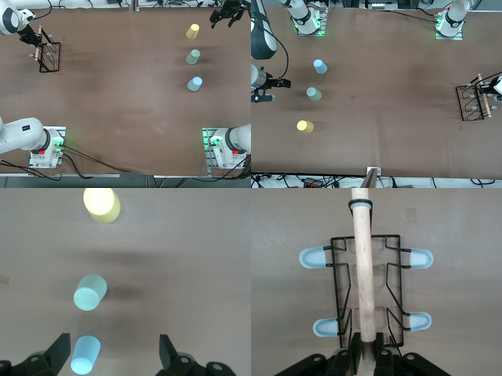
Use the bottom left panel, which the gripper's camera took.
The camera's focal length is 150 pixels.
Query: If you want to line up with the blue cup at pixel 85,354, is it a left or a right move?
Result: left
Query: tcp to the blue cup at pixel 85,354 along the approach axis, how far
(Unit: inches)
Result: 8.6 inches
